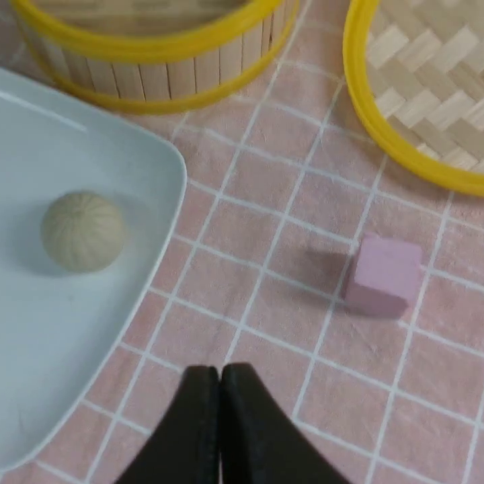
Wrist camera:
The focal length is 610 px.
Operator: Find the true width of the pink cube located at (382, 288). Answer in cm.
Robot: 3.9 centimeters
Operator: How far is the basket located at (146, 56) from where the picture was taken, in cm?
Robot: 40.2 centimeters
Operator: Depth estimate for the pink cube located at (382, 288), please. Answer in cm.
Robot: 35.3 centimeters
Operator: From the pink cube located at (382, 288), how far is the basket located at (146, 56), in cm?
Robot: 21.1 centimeters
